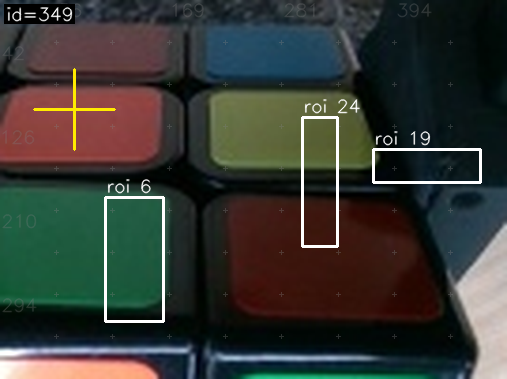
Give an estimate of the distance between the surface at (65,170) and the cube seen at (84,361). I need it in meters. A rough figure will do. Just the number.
0.02
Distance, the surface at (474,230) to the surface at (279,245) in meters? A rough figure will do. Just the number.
0.02
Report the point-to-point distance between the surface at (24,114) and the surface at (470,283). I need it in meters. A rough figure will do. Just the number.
0.19
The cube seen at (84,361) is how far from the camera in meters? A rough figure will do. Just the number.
0.06
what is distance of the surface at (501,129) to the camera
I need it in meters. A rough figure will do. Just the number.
0.08
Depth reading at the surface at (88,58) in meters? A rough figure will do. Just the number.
0.09
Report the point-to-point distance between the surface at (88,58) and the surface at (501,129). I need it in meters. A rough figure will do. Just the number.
0.05
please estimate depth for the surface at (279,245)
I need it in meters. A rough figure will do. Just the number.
0.07
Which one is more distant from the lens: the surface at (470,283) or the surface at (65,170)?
surface at (470,283)
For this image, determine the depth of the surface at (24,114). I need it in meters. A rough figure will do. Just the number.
0.08
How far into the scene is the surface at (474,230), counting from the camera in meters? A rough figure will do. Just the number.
0.08
